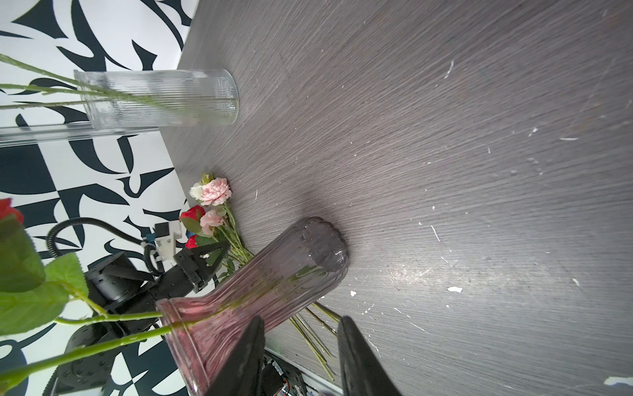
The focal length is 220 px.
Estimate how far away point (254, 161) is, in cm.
40.8
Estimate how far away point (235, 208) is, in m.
0.517
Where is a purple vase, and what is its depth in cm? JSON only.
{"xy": [288, 282], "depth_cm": 24.7}
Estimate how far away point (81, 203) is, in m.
0.632
